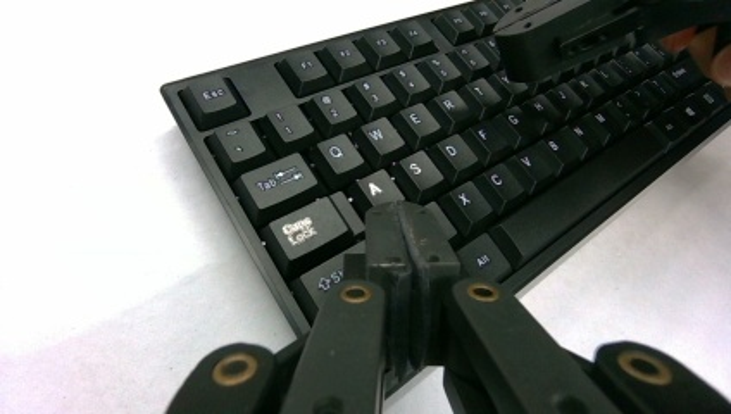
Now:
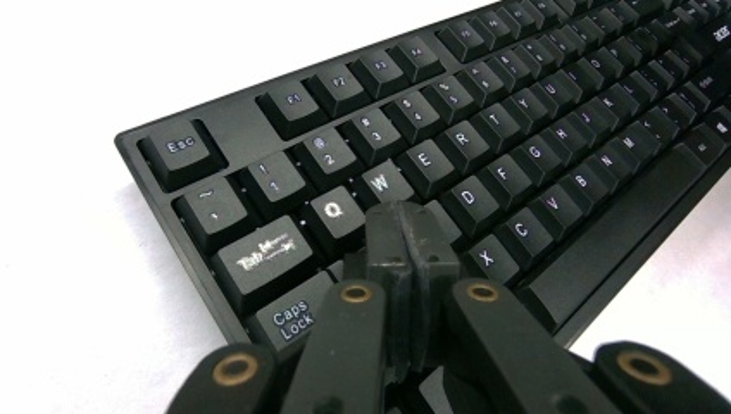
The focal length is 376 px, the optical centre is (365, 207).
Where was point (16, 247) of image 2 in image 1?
[78, 172]
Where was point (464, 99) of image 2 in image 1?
[453, 73]
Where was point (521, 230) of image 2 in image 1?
[496, 180]
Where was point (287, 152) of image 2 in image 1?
[300, 107]
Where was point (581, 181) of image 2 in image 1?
[554, 146]
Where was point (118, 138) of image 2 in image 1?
[162, 88]
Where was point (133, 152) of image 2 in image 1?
[175, 99]
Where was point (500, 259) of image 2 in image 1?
[476, 201]
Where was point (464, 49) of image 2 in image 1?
[456, 33]
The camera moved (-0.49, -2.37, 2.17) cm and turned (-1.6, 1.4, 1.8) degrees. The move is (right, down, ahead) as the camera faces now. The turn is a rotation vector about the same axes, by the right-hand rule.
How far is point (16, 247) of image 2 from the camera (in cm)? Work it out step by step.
Match in image 1: (78, 172)
Lens distortion: small
Corrected for the turn = (78, 172) rotated by (1.6, -1.4, -1.8) degrees = (61, 170)
Shift in y = 170 − 247 = -77 px
Pixels from centre = 170 − 207 = -37 px
Depth = (focal length × move down − pixels from centre × move ahead) ÷ shift = (376 × (-2.37) − (-37) × 2.17) ÷ (-77) = (-891.12 − (-80.29)) ÷ (-77) = -810.83 ÷ (-77) = 10.5 cm
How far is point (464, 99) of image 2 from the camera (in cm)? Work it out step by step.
Match in image 1: (453, 73)
Lens distortion: small
Corrected for the turn = (453, 73) rotated by (1.6, -1.4, -1.8) degrees = (440, 59)
Shift in y = 59 − 99 = -40 px
Pixels from centre = 59 − 207 = -148 px
Depth = (focal length × move down − pixels from centre × move ahead) ÷ shift = (376 × (-2.37) − (-148) × 2.17) ÷ (-40) = (-891.12 − (-321.16)) ÷ (-40) = -569.96 ÷ (-40) = 14.2 cm
